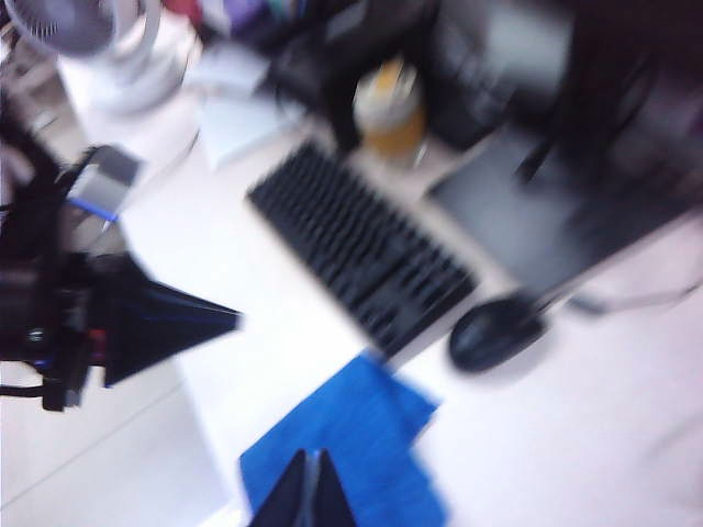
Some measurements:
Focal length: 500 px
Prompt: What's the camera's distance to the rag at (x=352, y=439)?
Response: Approximately 0.476 meters.

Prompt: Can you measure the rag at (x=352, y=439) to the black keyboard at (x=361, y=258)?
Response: Approximately 0.212 meters.

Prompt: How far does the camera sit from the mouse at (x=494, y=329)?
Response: Approximately 0.500 meters.

